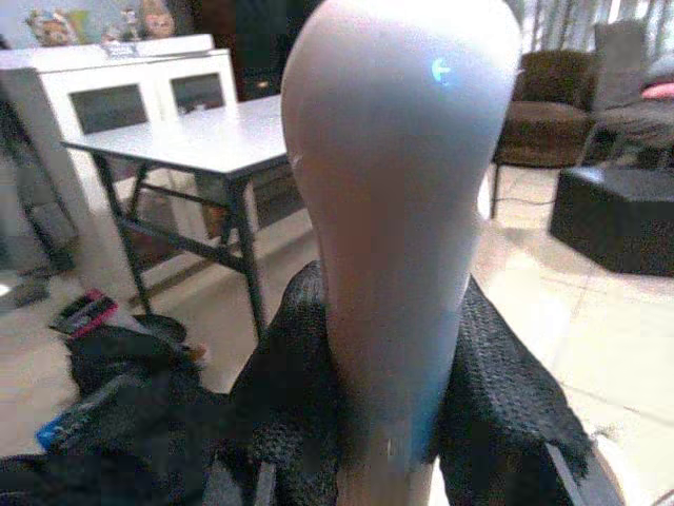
Query: Answer this for the image: the spot at (171, 121) closer to the camera than the spot at (500, 325)? (yes/no)
Result: no
Query: Answer this for the image: the spot at (294, 333) closer to the camera than the spot at (651, 421)? (yes/no)
Result: yes
Query: Answer this for the image: the spot at (430, 426) closer to the camera than the spot at (94, 347)? (yes/no)
Result: yes
